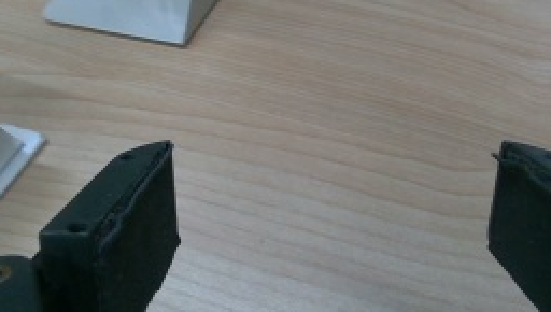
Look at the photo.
### What is the depth value of the surface at 177,3? I need it in cm. Just the number.
22.7

### If I'm looking through this camera, how far away is the surface at 440,265? I need it in cm. Just the number.
14.1

### Report the depth difference of the surface at 54,46 with respect to the surface at 57,149. I need it in cm. Just the number.
3.7

### Find the depth of the surface at 224,192. I need it in cm. Just the number.
16.4

### distance from camera to the surface at 541,18? I need it in cm. Just the number.
19.8

### How far is the surface at 517,224 from me, looking through this camera? I need it in cm. Just the number.
8.5

